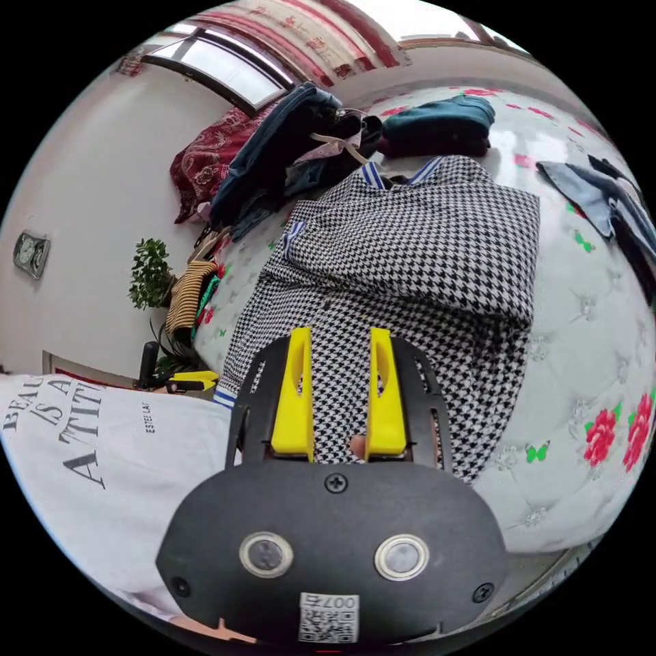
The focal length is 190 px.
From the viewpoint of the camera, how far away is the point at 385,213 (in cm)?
25.2

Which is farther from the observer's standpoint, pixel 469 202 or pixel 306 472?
pixel 469 202

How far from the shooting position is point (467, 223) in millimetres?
165

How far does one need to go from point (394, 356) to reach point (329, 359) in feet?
0.560

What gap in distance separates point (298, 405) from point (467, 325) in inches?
7.45

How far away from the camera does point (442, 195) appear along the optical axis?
19.9cm

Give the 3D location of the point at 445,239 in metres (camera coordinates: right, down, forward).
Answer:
(0.128, -0.107, 0.175)

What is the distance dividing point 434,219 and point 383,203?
104 millimetres

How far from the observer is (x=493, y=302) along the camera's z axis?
13.5 cm

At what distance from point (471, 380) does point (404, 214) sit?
0.746 feet

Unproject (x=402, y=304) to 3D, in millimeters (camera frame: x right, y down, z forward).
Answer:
(87, -38, 222)

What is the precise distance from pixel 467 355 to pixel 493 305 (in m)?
0.057

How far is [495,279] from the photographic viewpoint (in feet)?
0.442

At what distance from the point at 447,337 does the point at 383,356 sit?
130mm

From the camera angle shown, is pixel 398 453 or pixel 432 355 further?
pixel 432 355

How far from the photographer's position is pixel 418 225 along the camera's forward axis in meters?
0.205

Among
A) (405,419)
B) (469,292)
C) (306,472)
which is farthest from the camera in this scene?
(469,292)

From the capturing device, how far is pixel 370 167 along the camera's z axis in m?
0.299

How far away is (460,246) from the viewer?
0.162m

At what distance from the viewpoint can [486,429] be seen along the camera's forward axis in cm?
13.7

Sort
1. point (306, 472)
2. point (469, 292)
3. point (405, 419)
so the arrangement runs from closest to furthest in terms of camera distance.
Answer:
point (306, 472) → point (405, 419) → point (469, 292)

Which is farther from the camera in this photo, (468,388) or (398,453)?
(468,388)

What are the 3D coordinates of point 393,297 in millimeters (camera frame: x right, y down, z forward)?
(78, -48, 231)
